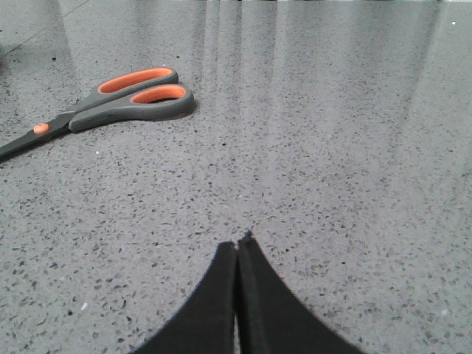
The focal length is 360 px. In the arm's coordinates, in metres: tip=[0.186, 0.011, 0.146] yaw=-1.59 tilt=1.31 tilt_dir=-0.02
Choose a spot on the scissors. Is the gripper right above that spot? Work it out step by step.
Scissors: pixel (110, 103)
Spot straight below the gripper: (244, 333)
Offset right in the picture ≈ -0.093 m
Offset up in the picture ≈ 0.176 m
Picture right, in the arm's axes = (cos(yaw), sin(yaw)) = (cos(-1.59), sin(-1.59)) = (-0.019, -1.000)
Picture up, in the arm's axes = (-sin(yaw), cos(yaw)) = (1.000, -0.019)
Move = offset right × picture right + offset up × picture up = -0.093 × (-0.019, -1.000) + 0.176 × (1.000, -0.019) = (0.178, 0.090) m
New position = tip + move = (0.186, 0.011) + (0.178, 0.090) = (0.364, 0.101) m
Length of the move = √(0.178² + 0.090²) = 0.199 m
Lined up (within 0.02 m)? 0.199 ≥ 0.02, so no
